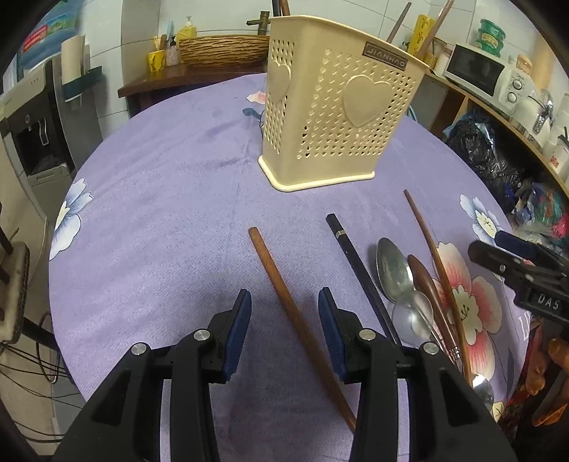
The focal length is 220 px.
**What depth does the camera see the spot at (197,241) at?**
15.5 centimeters

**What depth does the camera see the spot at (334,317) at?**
9.0 centimeters

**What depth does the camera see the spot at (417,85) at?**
14.0 centimeters

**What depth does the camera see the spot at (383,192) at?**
23.0 centimeters

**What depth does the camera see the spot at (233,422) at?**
8.7 centimeters

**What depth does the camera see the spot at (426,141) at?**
38.6 centimeters

